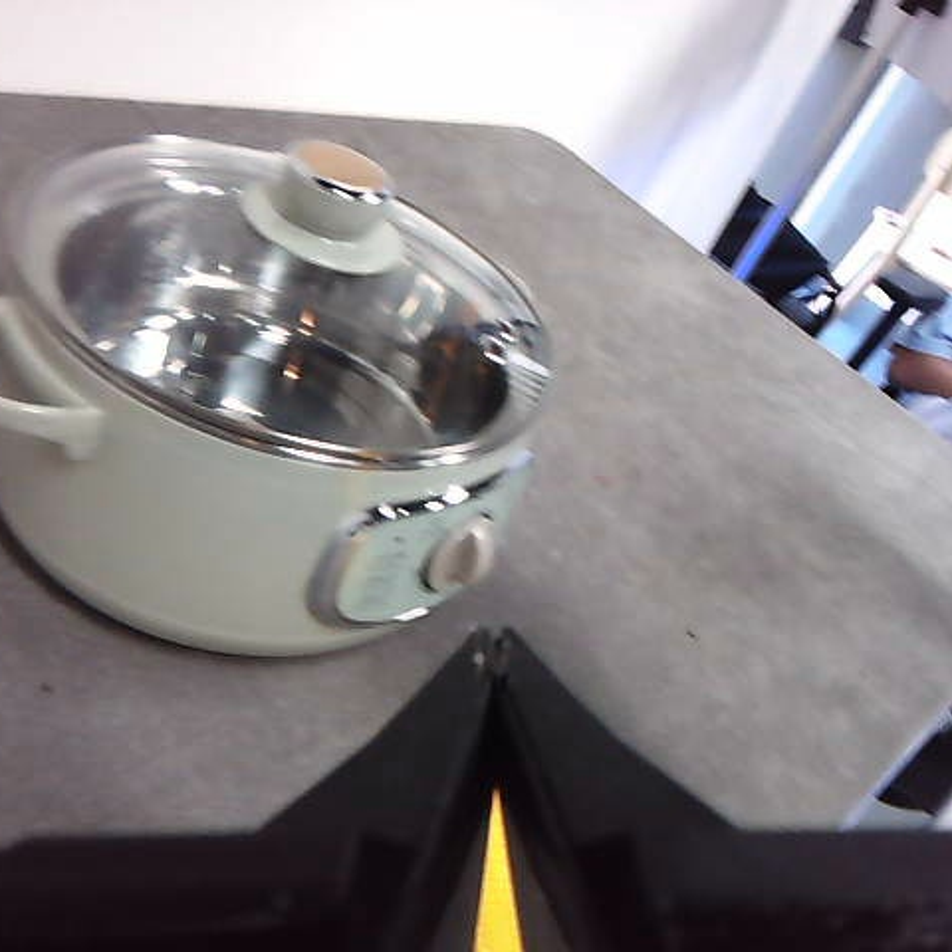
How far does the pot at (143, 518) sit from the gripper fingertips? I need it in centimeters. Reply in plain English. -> The gap is 25.3 centimetres.
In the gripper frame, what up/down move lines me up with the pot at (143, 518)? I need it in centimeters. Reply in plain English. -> The gripper should go 6.2 centimetres down.
